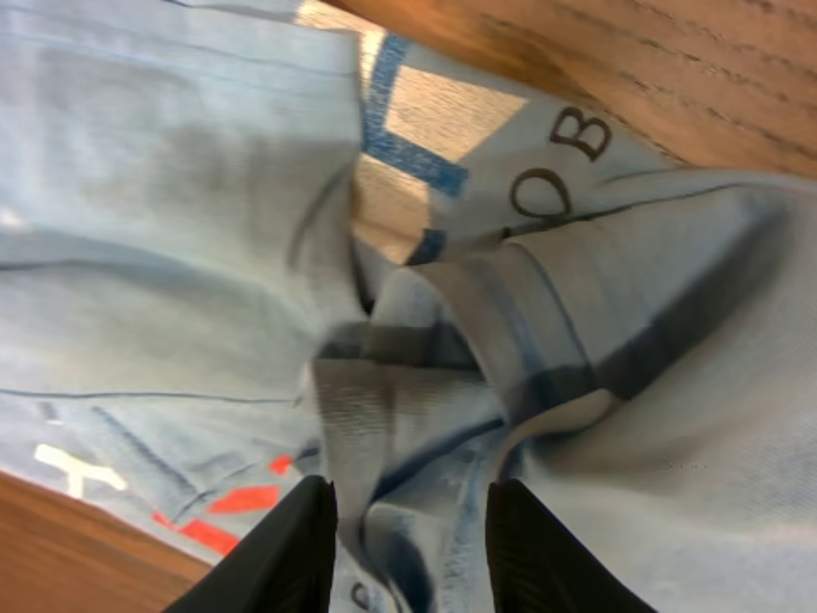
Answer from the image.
> How far ahead of your fingertips is the garment at pixel (x=131, y=343), counting only the way the gripper faces? Round it. Reply in plain English.
Projected onto the approach axis, the distance from the fingertips to the garment at pixel (x=131, y=343) comes to 5cm.
> Can you see if the garment at pixel (x=131, y=343) is left of the fingertips?
yes
